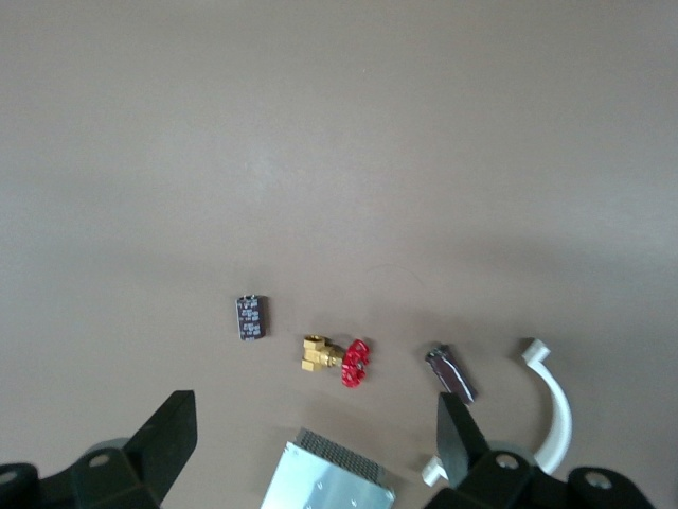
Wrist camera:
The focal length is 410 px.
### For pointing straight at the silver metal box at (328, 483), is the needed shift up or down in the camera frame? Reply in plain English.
Down, in the camera frame.

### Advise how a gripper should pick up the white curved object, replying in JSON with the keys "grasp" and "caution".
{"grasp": "Close the fingers across the middle of the curved section", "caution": "Grip firmly enough that it does not rotate when lifted"}

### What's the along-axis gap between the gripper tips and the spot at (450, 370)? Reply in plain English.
The spot at (450, 370): 0.261 m.

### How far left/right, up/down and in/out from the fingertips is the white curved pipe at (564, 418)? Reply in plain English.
0.237 m to the right, 0.123 m down and 0.243 m forward in the hand's frame.

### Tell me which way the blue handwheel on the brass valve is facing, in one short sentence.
The handwheel on the brass valve is red, not blue, and it faces right.

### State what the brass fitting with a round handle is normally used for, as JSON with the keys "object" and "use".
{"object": "valve", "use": "controlling or shutting off the flow of a fluid through a pipe"}

